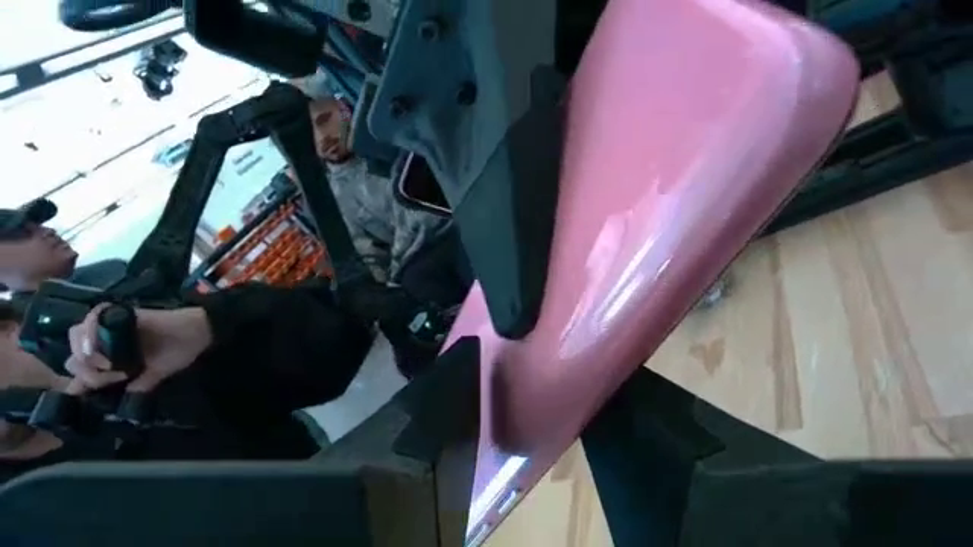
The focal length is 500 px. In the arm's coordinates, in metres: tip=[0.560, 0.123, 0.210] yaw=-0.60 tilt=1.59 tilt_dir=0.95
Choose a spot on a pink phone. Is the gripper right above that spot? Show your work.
Pink phone: pixel (715, 84)
Spot straight below the gripper: below the picture
Gap right in the picture ≈ 0.049 m
Gap up in the picture ≈ -0.032 m (as if seen from straight overhead; perspective puts the point's pixel above the landing spot)
Picture right, in the arm's axes = (cos(yaw), sin(yaw)) = (cos(-0.60), sin(-0.60)) = (0.825, -0.565)
Picture up, in the arm's axes = (-sin(yaw), cos(yaw)) = (0.565, 0.825)
Move = gap right × picture right + gap up × picture up = 0.049 × (0.825, -0.565) + (-0.032) × (0.565, 0.825) = (0.022, -0.054) m
Target = tip + move = (0.560, 0.123) + (0.022, -0.054) = (0.582, 0.069) m
Length of the move = √(0.022² + (-0.054)²) = 0.058 m
Lined up (within 0.02 m)? 0.058 ≥ 0.02, so no
